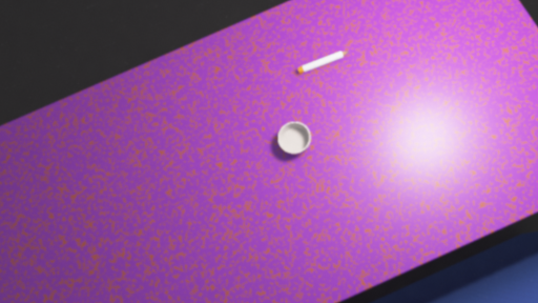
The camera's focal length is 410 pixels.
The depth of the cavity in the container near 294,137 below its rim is 0.030 m.
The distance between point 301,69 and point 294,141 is 0.195 m.
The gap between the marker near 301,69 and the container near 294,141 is 0.146 m.
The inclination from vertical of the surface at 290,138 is 89 degrees.
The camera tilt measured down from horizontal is 72 degrees.
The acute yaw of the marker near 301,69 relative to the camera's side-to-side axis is 19 degrees.
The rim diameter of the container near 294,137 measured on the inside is 0.076 m.
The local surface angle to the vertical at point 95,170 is 90 degrees.
